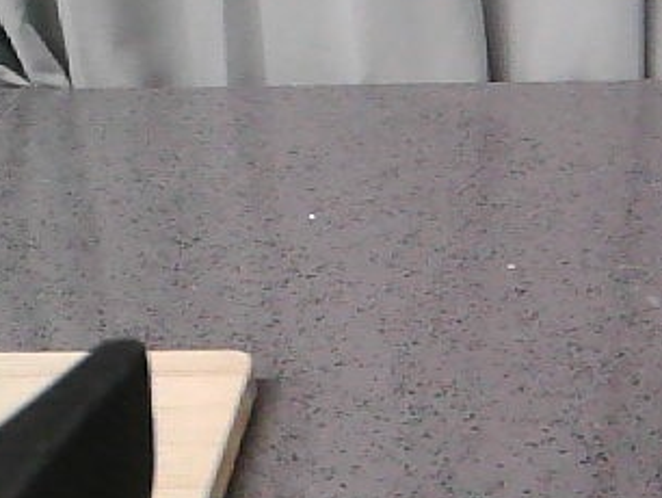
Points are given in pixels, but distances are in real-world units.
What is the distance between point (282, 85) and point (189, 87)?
0.210 ft

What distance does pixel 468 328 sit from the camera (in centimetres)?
48.0

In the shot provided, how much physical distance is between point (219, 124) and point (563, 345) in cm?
31.9

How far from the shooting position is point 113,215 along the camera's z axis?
1.973 ft

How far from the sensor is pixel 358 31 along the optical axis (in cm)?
72.8

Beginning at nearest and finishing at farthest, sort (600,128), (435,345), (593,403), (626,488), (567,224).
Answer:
(626,488)
(593,403)
(435,345)
(567,224)
(600,128)

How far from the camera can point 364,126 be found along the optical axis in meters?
0.682

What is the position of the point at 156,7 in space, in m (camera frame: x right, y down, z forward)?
(-0.122, -0.169, 0.752)

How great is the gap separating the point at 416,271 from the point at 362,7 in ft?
0.859

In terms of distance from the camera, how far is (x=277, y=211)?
23.32 inches

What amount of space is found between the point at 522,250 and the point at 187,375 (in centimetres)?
18.6

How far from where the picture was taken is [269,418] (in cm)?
44.0

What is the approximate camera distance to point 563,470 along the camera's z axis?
15.62 inches

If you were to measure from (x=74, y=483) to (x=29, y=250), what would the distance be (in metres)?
0.494

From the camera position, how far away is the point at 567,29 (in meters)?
0.711

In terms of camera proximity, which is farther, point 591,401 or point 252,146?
point 252,146

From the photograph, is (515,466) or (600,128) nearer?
(515,466)

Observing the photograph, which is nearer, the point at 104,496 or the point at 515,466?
the point at 104,496

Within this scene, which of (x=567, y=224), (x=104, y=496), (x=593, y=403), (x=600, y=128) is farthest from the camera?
(x=600, y=128)

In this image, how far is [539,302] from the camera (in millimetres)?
493

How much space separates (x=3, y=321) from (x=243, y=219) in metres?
0.129

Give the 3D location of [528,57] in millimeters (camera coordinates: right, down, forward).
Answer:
(139, -135, 732)

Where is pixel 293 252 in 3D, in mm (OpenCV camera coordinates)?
(-19, 1, 552)
